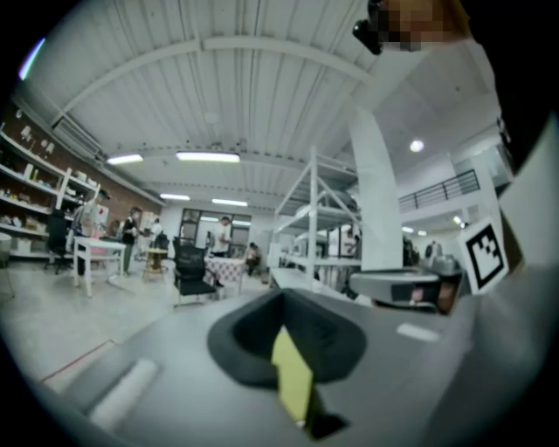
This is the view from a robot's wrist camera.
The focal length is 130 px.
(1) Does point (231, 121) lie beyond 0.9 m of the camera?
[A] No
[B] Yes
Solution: B
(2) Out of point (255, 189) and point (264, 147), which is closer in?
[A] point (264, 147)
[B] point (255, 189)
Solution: A
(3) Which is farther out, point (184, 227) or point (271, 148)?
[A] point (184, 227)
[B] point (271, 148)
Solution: A
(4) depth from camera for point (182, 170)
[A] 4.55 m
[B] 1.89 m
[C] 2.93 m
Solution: C
